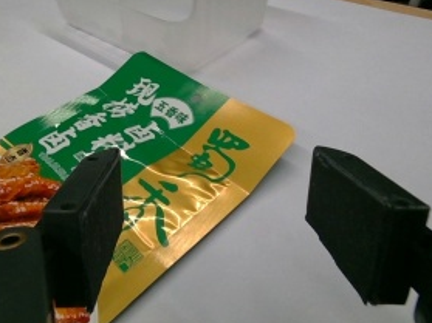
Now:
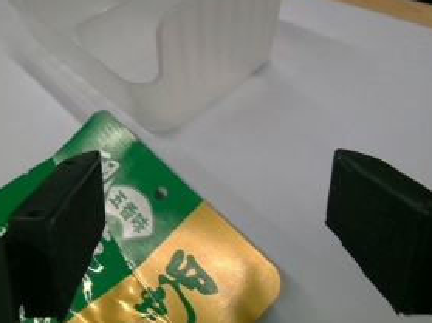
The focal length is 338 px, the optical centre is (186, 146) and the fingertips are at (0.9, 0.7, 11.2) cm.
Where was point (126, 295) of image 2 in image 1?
[178, 159]
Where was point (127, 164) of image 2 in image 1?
[165, 84]
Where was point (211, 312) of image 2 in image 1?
[246, 159]
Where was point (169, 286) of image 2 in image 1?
[212, 150]
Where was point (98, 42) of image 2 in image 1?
[135, 0]
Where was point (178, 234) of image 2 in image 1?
[214, 119]
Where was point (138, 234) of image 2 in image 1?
[182, 124]
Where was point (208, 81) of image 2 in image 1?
[221, 31]
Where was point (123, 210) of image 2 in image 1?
[166, 112]
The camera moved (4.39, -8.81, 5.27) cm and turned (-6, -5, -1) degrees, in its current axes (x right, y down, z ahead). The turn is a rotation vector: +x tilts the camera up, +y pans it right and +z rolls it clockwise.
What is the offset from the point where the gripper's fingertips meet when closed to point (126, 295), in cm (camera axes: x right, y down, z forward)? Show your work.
Same point in image 1: (178, 159)
Lens distortion: small
Corrected for the turn = (178, 159) rotated by (6, 5, 1) degrees = (208, 124)
Shift in y = 124 - 295 = -171 px
Pixels from centre = 124 - 146 = -22 px
Depth = (focal length × move down - pixels from centre × move ahead) / shift = (338 × (-8.81) - (-22) × 5.27) / (-171) = (-2977.78 - (-115.94)) / (-171) = -2861.84 / (-171) = 16.7 cm
Right of the camera = (x - centre x) × depth / focal length = (126 - 186) × 16.7 / 338 = -3.0 cm
Down from the camera = (y - centre y) × depth / focal length = (295 - 146) × 16.7 / 338 = 7.4 cm
Offset = (right, down, depth) - fingertips = (-3.0, 7.4, 16.7) - (0.9, 0.7, 11.2) = (-3.9, 6.7, 5.5) cm
Between the fingers? no
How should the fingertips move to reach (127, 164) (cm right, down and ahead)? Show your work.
Same point in image 1: (165, 84)
Lens distortion: small
Corrected for the turn = (165, 84) rotated by (6, 5, 1) degrees = (196, 47)
Shift in y = 47 - 164 = -117 px
Pixels from centre = 47 - 146 = -99 px
Depth = (focal length × move down - pixels from centre × move ahead) / shift = (338 × (-8.81) - (-99) × 5.27) / (-117) = (-2977.78 - (-521.73)) / (-117) = -2456.05 / (-117) = 21.0 cm
Right of the camera = (x - centre x) × depth / focal length = (127 - 186) × 21.0 / 338 = -3.7 cm
Down from the camera = (y - centre y) × depth / focal length = (164 - 146) × 21.0 / 338 = 1.1 cm
Offset = (right, down, depth) - fingertips = (-3.7, 1.1, 21.0) - (0.9, 0.7, 11.2) = (-4.6, 0.4, 9.8) cm
Between the fingers? no
